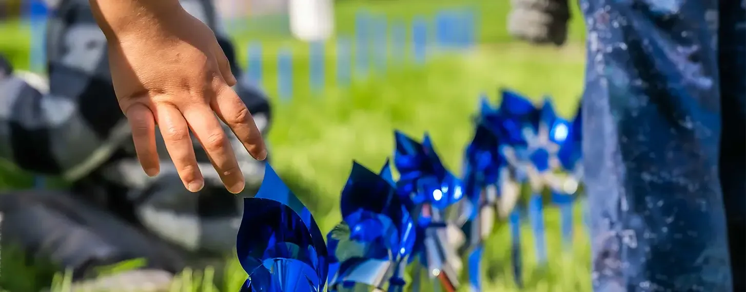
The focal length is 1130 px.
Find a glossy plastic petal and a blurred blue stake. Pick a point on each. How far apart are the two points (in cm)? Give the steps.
Glossy plastic petal: at (376, 215), depth ≈ 91.6 cm
Blurred blue stake: at (516, 247), depth ≈ 123.1 cm
Offset in the image plane ≈ 16.2 cm
Depth offset = 123.1 − 91.6 = 31.5 cm
Total distance = √(offset in the image plane² + depth offset²) = √(16.2² + 31.5²) = 35.4 cm
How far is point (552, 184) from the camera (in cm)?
129.0
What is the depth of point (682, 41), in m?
0.900
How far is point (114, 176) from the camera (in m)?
1.317
